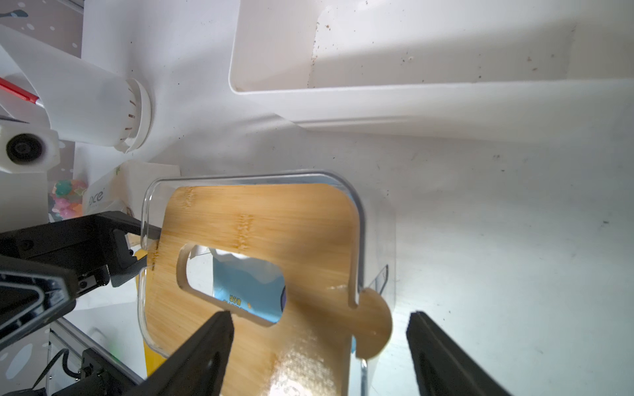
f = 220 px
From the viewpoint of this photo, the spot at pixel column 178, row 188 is 171 mm away.
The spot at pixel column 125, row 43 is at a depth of 429 mm.
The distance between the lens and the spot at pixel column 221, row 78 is 302 mm.
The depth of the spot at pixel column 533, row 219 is 153 mm.
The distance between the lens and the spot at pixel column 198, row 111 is 321 mm.
